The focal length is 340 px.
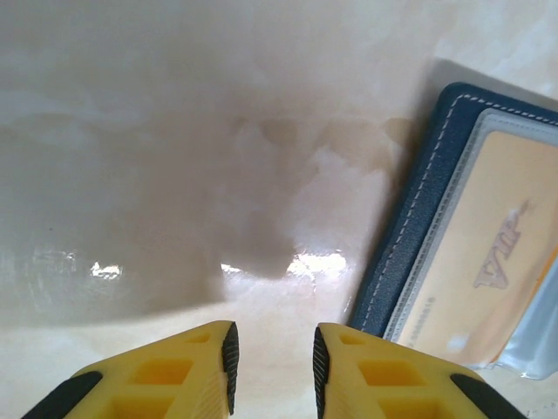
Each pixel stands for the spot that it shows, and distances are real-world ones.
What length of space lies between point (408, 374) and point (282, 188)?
0.054m

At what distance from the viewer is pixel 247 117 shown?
0.085 meters

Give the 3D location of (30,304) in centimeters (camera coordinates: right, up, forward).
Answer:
(-6.3, -2.4, 8.9)

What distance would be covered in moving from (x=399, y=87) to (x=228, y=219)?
0.194 ft

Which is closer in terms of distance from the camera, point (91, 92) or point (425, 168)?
point (91, 92)

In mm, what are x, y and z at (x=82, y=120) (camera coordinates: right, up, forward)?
(-43, 20, 76)

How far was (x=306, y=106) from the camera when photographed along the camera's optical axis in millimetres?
88

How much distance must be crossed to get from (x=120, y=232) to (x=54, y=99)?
1.34 inches

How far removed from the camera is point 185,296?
0.329 feet

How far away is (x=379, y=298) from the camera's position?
11.0 centimetres

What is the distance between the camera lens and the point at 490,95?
92 mm

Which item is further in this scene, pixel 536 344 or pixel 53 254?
pixel 536 344

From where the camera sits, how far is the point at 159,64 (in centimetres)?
7.6

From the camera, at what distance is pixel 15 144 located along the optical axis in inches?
2.92

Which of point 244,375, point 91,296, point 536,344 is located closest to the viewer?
point 91,296

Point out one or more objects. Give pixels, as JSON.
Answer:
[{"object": "clear sleeve", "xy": [493, 253]}]

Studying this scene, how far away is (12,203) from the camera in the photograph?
7.9 cm
